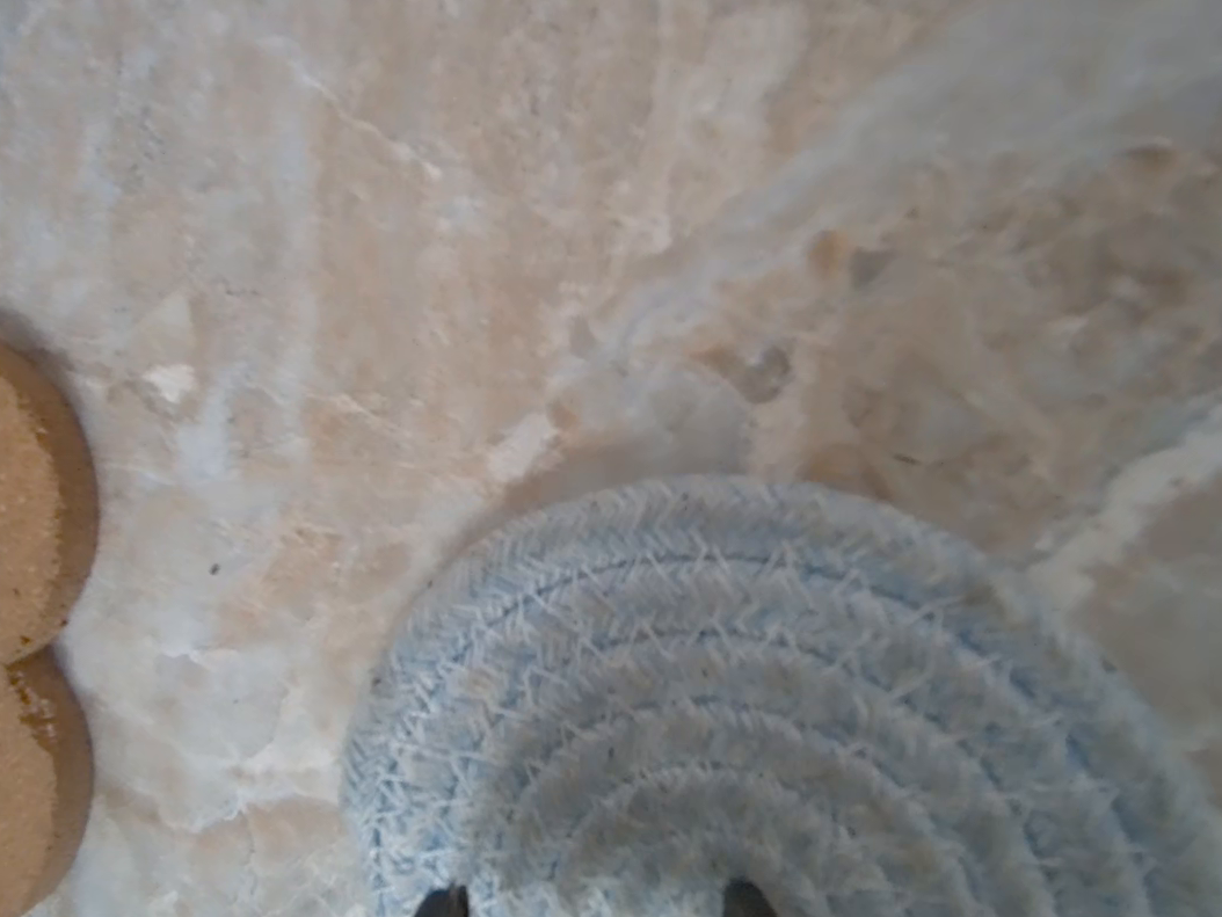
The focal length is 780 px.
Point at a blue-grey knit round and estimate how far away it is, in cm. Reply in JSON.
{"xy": [712, 679], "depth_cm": 10.4}
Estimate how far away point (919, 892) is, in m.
0.101
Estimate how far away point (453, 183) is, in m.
0.103
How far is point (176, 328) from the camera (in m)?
0.120
